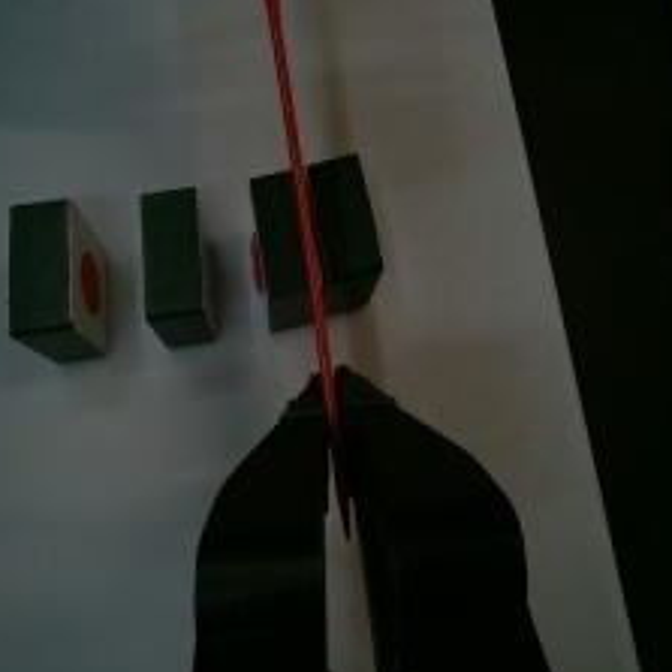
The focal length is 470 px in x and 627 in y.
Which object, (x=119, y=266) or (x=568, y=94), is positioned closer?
(x=119, y=266)

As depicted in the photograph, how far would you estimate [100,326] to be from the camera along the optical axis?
0.577 ft

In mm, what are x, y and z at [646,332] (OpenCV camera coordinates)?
(136, -1, 206)

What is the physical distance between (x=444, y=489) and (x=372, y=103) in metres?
0.162

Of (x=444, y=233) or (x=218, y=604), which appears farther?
(x=444, y=233)

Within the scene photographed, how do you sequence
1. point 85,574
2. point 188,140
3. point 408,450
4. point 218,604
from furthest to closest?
point 188,140 → point 85,574 → point 408,450 → point 218,604

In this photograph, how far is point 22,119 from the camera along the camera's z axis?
19.4 centimetres

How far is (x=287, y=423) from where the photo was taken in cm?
10.9

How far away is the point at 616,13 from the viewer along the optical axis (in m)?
0.232

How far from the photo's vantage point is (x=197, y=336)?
17.6 cm

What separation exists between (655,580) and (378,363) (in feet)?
0.426

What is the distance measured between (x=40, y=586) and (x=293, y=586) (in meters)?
0.147

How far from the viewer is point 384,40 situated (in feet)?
0.709

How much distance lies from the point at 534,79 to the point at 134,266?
0.634 ft

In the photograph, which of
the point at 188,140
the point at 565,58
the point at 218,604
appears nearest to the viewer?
the point at 218,604

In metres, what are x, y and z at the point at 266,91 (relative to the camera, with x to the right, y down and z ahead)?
(-0.031, -0.082, 0.206)

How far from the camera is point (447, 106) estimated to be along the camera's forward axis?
0.214 m

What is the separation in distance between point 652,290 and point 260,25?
19.8 cm

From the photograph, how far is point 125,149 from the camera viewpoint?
0.643 ft

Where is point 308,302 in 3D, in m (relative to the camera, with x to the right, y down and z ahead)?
(-0.010, -0.009, 0.167)

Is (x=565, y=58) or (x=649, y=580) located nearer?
(x=649, y=580)

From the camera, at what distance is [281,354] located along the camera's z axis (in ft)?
0.620

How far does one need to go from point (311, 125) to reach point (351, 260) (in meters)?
0.070
